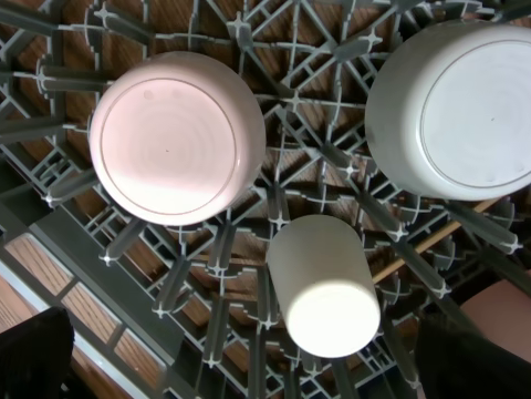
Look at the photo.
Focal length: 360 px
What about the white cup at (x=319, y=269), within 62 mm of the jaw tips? Nope.
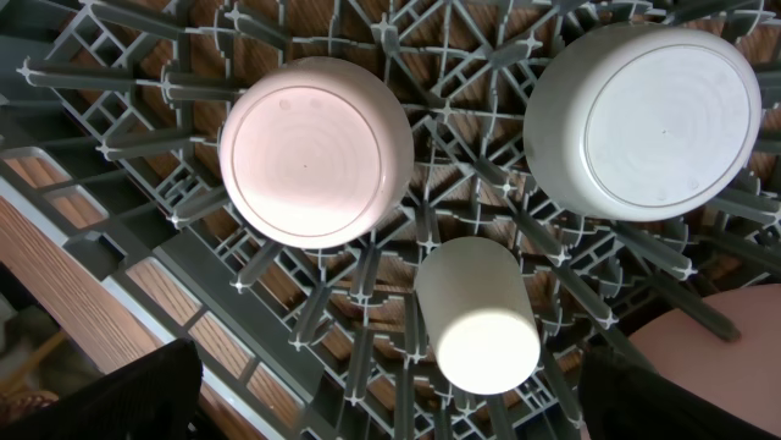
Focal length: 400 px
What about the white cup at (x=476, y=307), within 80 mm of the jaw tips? Nope.
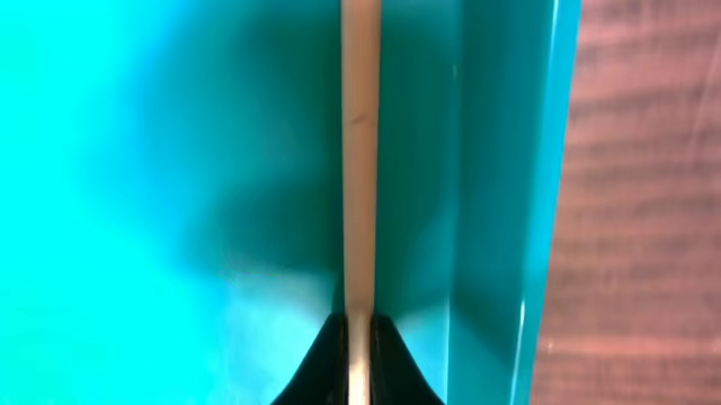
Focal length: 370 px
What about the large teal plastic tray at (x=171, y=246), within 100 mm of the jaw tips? Yep.
